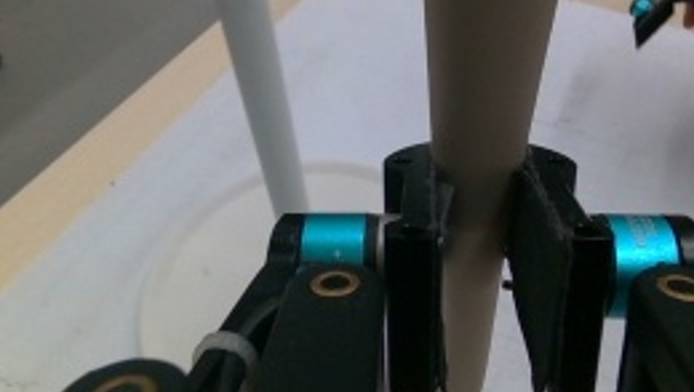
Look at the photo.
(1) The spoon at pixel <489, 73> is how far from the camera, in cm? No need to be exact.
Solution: 8
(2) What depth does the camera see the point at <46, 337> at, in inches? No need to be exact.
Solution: 15
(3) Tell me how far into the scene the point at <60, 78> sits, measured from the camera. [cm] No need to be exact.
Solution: 152
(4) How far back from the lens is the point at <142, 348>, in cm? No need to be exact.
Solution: 36
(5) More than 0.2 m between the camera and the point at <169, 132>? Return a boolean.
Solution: True
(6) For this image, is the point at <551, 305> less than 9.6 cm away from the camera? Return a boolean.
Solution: True
